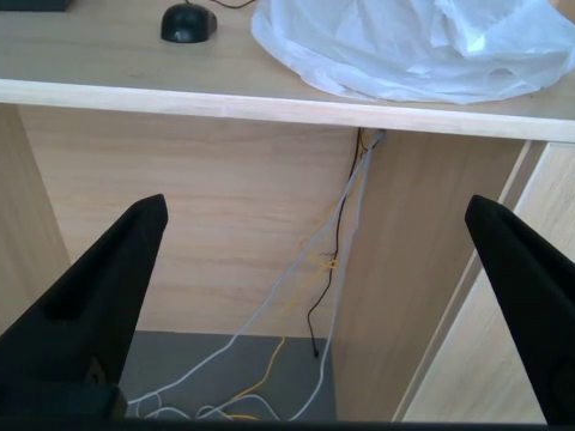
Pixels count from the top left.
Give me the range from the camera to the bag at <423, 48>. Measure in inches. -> 10.2 inches
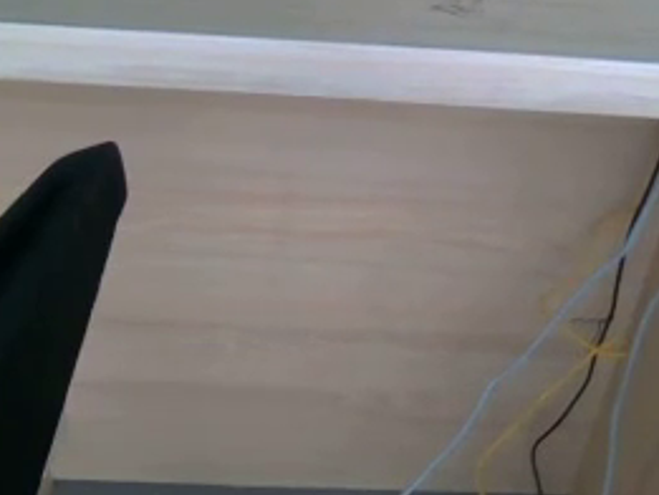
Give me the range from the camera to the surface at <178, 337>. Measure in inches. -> 39.4 inches
